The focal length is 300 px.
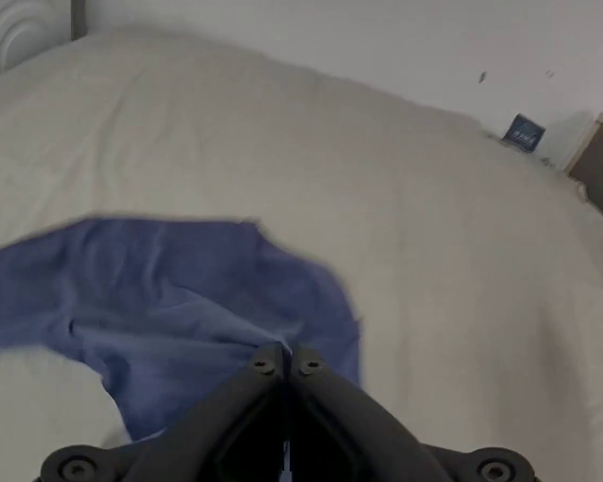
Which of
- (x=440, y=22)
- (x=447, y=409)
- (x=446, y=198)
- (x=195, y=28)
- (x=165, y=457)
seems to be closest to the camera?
(x=165, y=457)

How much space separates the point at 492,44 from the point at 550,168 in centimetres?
54.0

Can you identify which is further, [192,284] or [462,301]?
[462,301]

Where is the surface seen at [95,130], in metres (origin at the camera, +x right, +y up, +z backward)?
(-0.340, 0.176, -0.402)

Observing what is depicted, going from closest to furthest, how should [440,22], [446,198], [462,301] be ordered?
[462,301] < [446,198] < [440,22]

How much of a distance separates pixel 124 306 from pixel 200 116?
37.7 cm

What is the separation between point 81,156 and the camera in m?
0.360

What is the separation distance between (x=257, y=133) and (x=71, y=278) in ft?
1.228

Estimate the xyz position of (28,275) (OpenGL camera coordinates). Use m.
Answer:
(-0.287, -0.045, -0.235)

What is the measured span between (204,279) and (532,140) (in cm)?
136.5

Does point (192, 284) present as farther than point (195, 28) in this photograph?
No

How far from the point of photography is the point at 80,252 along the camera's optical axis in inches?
10.87

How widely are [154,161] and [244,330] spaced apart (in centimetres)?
28.0

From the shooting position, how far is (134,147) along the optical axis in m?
0.403

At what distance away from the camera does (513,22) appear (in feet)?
2.284

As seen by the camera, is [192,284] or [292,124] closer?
[192,284]

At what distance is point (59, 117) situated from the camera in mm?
401

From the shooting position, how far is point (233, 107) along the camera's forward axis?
54.7 centimetres

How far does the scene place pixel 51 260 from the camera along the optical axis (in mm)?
258

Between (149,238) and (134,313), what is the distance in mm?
97

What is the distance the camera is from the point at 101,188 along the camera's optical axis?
33.7 cm

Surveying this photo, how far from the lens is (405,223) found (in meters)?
0.448

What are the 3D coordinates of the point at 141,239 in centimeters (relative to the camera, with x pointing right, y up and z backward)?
(-17.9, -0.1, -31.2)
